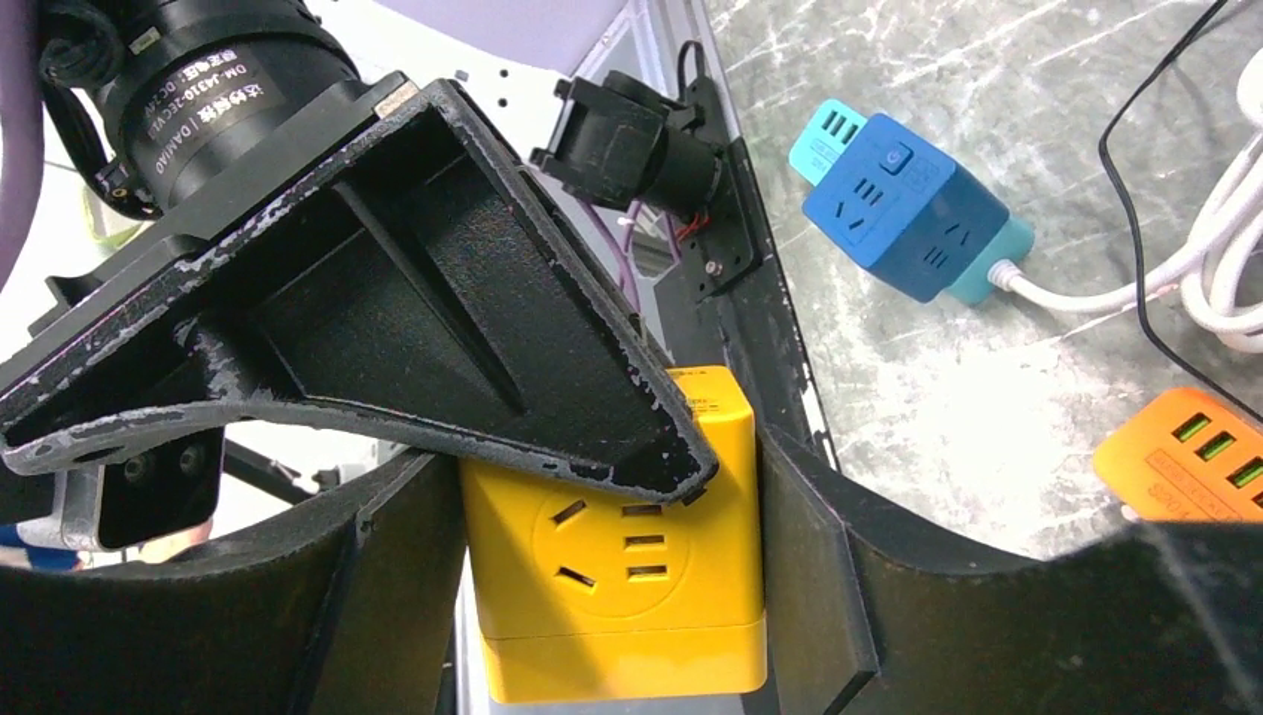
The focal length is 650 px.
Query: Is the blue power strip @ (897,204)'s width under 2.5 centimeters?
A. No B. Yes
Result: A.
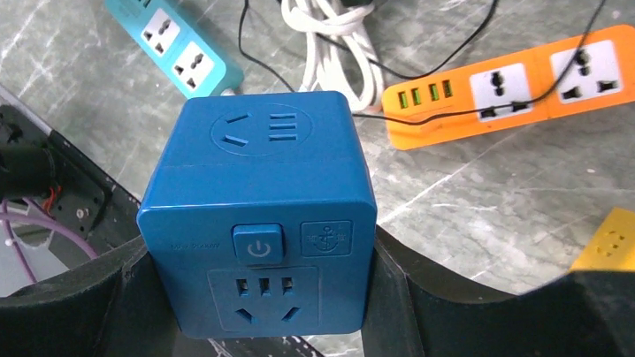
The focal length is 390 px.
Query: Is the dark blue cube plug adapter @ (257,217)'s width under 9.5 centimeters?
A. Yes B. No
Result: A.
